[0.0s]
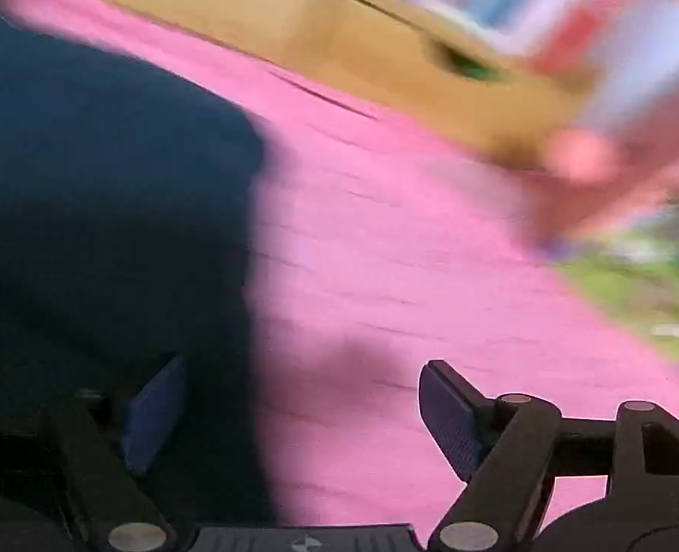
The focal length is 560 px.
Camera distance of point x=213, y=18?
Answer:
33.8 centimeters
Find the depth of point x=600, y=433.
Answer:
8.3 centimeters
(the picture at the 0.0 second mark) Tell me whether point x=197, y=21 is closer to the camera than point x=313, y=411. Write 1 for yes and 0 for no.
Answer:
0
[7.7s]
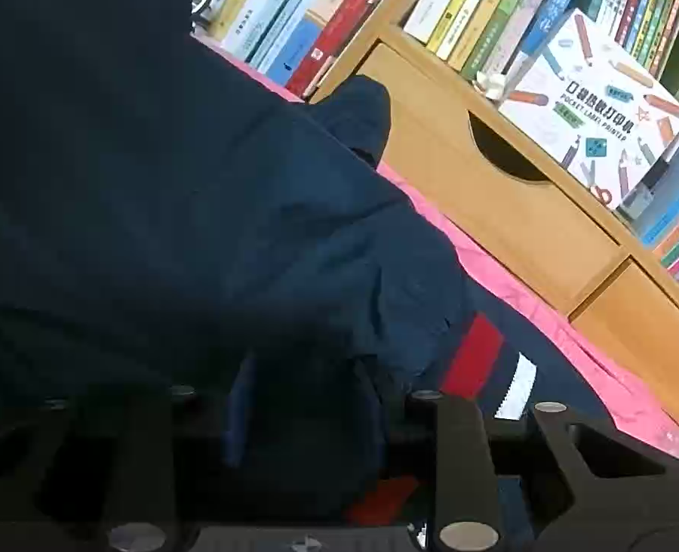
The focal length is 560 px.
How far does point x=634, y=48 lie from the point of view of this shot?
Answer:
37.9 centimeters
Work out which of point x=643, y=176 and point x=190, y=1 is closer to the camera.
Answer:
point x=190, y=1
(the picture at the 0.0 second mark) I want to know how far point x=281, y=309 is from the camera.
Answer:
20.4 centimeters
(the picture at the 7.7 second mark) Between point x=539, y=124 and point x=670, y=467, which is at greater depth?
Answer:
point x=539, y=124
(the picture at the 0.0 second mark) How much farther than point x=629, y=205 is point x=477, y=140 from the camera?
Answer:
10.6 centimeters
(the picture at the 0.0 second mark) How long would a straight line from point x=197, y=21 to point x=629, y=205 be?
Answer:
29.7 centimeters
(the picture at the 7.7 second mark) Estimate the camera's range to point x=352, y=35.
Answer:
35.9 centimeters
